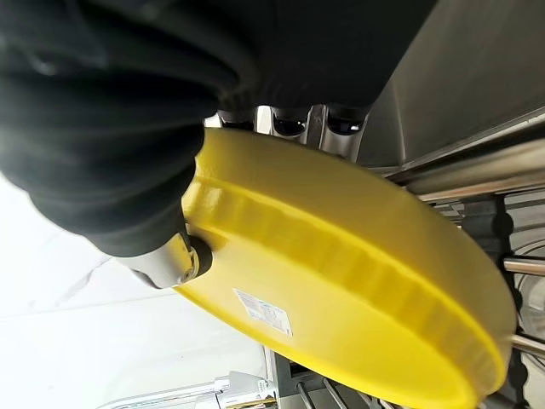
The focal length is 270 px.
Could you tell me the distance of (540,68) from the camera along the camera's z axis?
5.32 inches

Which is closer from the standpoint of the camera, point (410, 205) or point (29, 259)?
point (410, 205)

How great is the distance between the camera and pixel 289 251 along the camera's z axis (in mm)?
87

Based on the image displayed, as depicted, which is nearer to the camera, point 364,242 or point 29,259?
point 364,242

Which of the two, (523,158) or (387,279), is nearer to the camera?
(387,279)

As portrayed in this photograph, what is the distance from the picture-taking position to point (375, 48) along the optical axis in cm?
6.5

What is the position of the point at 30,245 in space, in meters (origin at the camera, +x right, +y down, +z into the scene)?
(-0.385, 0.047, 0.448)

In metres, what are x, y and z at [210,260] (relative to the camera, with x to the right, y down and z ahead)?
(-0.022, 0.018, 0.117)

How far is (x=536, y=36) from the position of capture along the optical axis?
0.428 feet

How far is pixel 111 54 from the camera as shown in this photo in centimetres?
3.9

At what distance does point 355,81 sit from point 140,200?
0.221ft

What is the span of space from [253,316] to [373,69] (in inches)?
6.17

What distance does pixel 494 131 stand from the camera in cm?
13.2

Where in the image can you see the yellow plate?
(341,281)

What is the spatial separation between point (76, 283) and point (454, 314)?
54.1 cm

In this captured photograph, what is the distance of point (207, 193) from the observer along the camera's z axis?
3.80 inches

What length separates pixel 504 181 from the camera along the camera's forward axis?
0.131 m
